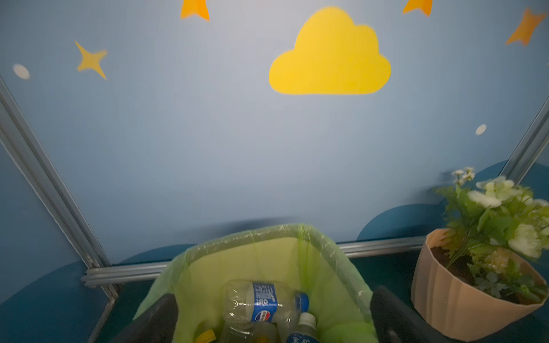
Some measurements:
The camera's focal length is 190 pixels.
Q: Would moving the gripper 30 cm in its pointing direction leave it still before the blue-label bottle at 264,301? Return JSON.
A: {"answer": false}
Q: Operator check: the bin at 297,234 left or right of TCP? Return JSON.
A: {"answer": "right"}
Q: From the gripper's perspective, how far above or below its aim is the blue-label bottle at 264,301 (centimeters)? Return JSON. Use signs: + is up.
A: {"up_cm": -21.5}
Q: what depth is the bin at 297,234 at
Use centimeters. Return JSON.
A: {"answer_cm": 31.9}
Q: Could you tell me how far to the left or right the blue-label bottle at 264,301 is from the fingers (centimeters)? Return JSON. Use signs: + is right.
A: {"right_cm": -0.7}
